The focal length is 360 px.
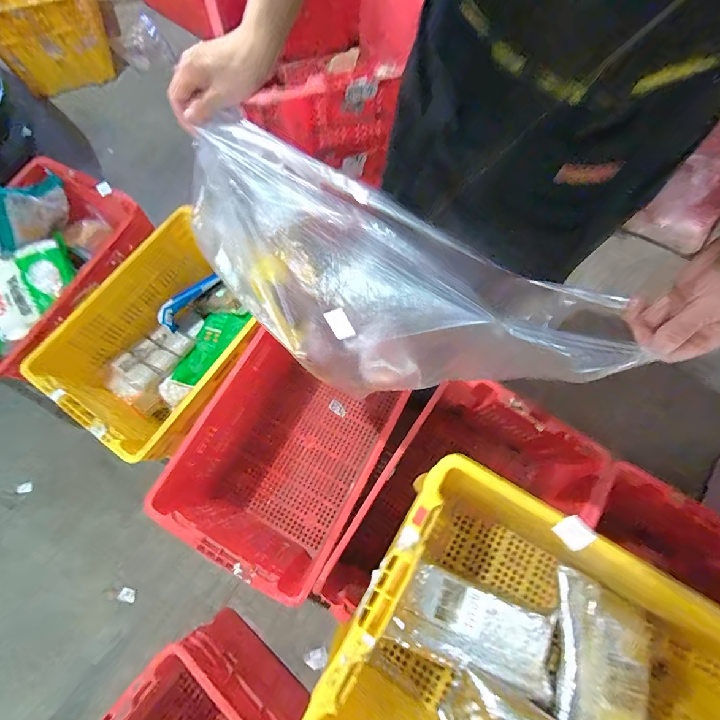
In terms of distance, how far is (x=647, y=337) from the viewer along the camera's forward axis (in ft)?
1.03

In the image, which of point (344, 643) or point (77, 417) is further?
point (77, 417)

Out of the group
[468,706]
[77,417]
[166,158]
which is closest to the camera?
[468,706]

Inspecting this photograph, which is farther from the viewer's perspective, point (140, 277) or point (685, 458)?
point (685, 458)

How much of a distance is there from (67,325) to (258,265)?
2.377ft

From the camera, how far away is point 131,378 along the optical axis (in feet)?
3.34

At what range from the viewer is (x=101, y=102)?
4.674ft

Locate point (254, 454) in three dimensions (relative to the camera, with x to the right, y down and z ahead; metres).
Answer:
(-0.313, 0.280, 1.069)

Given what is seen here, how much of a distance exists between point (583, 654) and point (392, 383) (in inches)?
22.94

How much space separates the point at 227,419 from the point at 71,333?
0.44 metres

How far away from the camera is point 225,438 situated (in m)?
1.00

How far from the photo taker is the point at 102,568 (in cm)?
101.9

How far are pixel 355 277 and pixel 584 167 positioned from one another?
25.6 centimetres

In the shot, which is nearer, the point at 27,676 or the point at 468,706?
the point at 468,706

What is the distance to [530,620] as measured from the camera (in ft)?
2.08

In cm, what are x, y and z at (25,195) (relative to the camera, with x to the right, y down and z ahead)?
(-93.7, -46.0, 101.4)

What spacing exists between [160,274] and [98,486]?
674 millimetres

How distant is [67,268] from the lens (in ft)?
3.44

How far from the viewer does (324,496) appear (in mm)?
1043

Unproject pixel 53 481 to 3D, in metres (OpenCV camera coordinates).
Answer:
(-0.934, 0.371, 1.103)

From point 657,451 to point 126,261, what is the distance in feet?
5.54

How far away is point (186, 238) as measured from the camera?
1.07m

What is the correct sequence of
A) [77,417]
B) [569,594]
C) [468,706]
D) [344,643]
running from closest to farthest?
[344,643] → [468,706] → [569,594] → [77,417]
